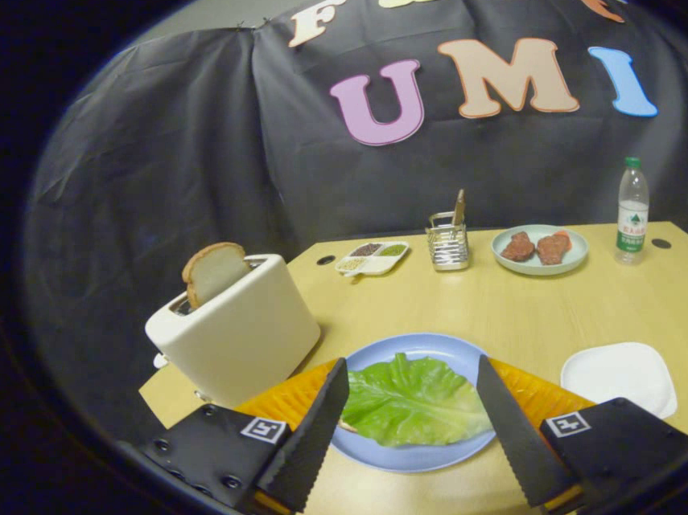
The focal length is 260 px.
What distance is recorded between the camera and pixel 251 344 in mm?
313

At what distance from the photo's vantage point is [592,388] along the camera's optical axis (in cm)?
14.9

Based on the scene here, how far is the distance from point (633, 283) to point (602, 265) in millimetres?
92

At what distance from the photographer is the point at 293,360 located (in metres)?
0.367

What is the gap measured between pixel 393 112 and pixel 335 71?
31.9cm

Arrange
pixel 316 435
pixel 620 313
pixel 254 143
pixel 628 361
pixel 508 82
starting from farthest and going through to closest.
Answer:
pixel 254 143 → pixel 508 82 → pixel 620 313 → pixel 628 361 → pixel 316 435

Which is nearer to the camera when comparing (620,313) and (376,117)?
(620,313)

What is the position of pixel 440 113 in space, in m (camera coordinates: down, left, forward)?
(-0.506, -0.256, 0.649)

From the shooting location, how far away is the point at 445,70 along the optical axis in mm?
565

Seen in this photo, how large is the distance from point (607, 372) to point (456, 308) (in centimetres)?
26.9

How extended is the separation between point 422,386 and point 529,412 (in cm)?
21.3

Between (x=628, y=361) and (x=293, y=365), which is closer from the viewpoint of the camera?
(x=628, y=361)

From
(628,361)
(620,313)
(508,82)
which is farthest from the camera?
(508,82)

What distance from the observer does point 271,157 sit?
987 mm

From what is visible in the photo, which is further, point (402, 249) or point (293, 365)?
point (402, 249)

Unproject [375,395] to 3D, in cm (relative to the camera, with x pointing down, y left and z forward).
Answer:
(18.1, -2.5, 26.4)

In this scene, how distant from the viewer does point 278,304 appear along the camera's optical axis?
1.191ft

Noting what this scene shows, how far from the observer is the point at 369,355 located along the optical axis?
33.9cm

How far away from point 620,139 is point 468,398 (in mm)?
887

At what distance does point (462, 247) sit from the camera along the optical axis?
0.506 metres

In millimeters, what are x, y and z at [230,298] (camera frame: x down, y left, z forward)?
(54, 140, 296)

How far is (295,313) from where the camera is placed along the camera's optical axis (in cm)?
39.1

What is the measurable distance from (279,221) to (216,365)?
87.3 centimetres
